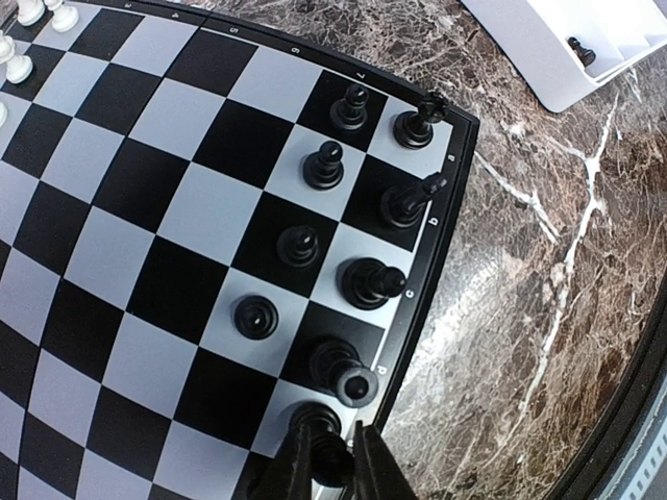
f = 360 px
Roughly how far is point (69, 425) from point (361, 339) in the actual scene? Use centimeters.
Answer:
around 12.6cm
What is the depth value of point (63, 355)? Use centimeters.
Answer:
around 11.2cm
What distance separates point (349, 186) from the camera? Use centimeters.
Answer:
around 13.8cm
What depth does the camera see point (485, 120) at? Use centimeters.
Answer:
around 17.4cm
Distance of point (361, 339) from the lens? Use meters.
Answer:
around 0.131m
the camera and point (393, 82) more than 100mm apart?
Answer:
yes
